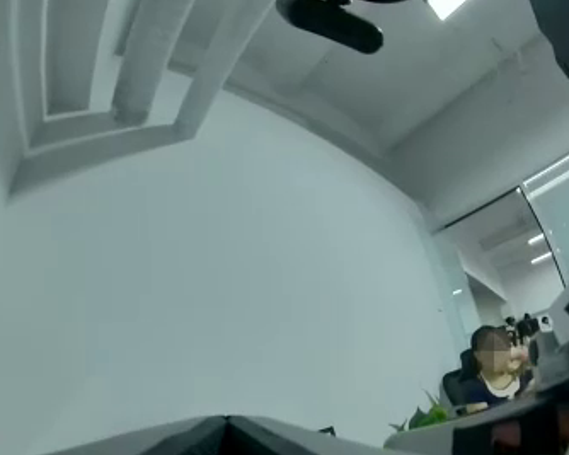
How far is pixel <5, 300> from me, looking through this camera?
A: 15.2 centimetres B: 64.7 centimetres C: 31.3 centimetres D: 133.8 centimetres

C: 31.3 centimetres

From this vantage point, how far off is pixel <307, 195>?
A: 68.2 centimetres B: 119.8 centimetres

B: 119.8 centimetres

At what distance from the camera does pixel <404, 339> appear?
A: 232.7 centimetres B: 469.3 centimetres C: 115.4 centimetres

C: 115.4 centimetres

